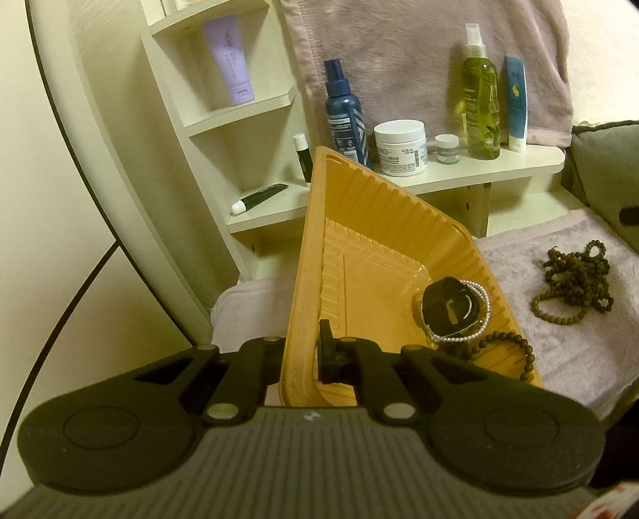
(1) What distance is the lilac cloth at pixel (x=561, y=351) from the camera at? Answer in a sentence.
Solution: The picture puts the lilac cloth at pixel (x=561, y=351) at a depth of 8 inches.
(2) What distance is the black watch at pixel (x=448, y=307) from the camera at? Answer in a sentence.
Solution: The picture puts the black watch at pixel (x=448, y=307) at a depth of 10 inches.
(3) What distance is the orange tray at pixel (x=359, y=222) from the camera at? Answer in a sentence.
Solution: The picture puts the orange tray at pixel (x=359, y=222) at a depth of 12 inches.
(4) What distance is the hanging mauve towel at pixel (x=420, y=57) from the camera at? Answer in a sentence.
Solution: The picture puts the hanging mauve towel at pixel (x=420, y=57) at a depth of 12 inches.
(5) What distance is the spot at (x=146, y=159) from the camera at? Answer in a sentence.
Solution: The picture puts the spot at (x=146, y=159) at a depth of 15 inches.
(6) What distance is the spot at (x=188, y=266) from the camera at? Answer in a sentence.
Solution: The picture puts the spot at (x=188, y=266) at a depth of 20 inches.
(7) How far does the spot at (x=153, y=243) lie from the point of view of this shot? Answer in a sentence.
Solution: The distance between the lens and the spot at (x=153, y=243) is 17 inches.
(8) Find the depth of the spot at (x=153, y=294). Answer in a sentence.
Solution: The distance between the lens and the spot at (x=153, y=294) is 20 inches.
